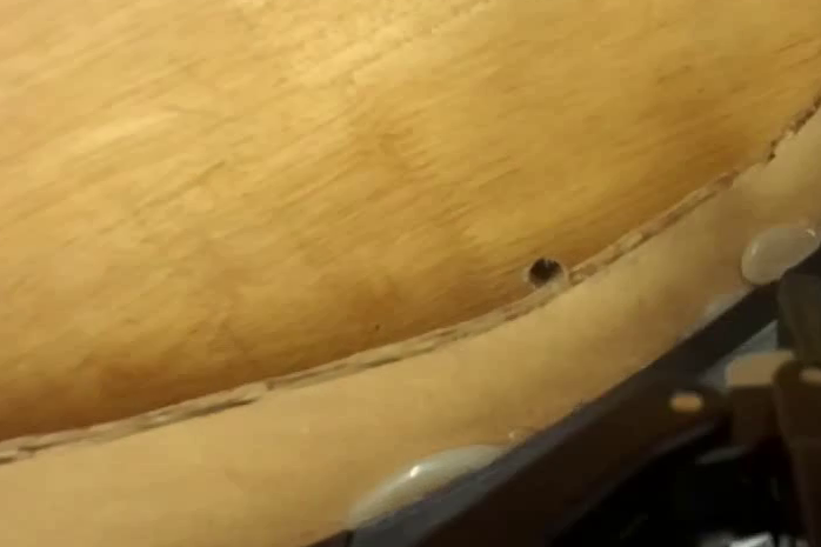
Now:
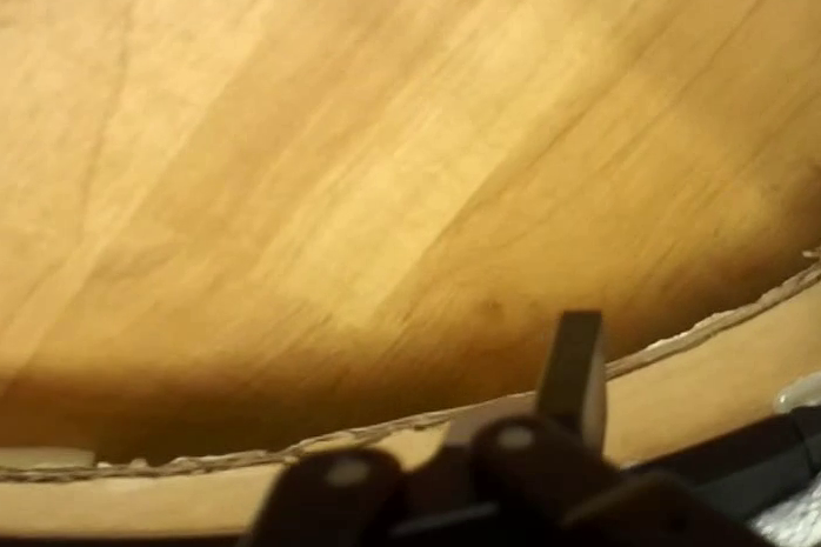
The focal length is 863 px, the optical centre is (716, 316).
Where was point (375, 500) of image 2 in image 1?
on the gripper
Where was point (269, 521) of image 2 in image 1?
on the gripper
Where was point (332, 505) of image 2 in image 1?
on the gripper
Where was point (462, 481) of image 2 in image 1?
on the gripper
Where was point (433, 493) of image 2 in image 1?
on the gripper
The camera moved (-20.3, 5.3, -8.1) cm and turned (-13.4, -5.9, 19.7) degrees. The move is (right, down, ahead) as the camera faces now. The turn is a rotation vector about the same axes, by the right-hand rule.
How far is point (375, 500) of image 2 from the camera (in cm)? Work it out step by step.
Match in image 1: it moves with the camera, so can't triangulate
Depth by eye ≈ 9.7 cm
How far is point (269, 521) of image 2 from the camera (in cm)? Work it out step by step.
Match in image 1: it moves with the camera, so can't triangulate
Depth by eye ≈ 9.4 cm
